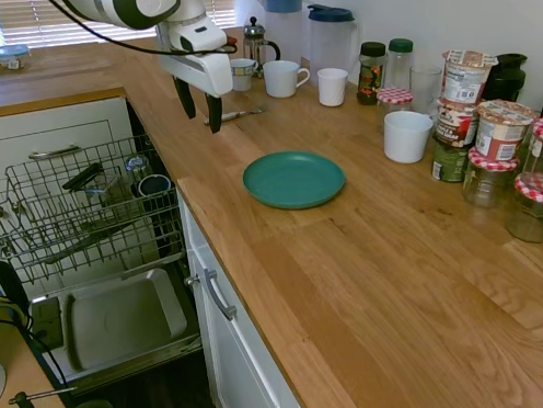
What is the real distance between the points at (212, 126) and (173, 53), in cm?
14.9
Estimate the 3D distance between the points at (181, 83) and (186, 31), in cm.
15.1
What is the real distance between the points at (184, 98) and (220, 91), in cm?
15.2
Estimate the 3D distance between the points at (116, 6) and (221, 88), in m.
0.20
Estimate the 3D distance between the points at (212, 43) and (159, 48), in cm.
17.1
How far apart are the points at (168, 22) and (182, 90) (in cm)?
16.6
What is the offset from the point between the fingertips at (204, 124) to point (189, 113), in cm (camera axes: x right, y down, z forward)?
-3.2, -2.4, 1.2
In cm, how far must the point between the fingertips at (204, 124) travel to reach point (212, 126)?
5.6
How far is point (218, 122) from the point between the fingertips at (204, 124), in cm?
5.7
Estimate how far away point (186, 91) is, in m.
0.85
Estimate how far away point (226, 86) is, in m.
0.73
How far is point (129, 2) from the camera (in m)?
0.59
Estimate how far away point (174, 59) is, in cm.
78.3
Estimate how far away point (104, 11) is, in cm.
61.6
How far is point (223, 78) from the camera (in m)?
0.72
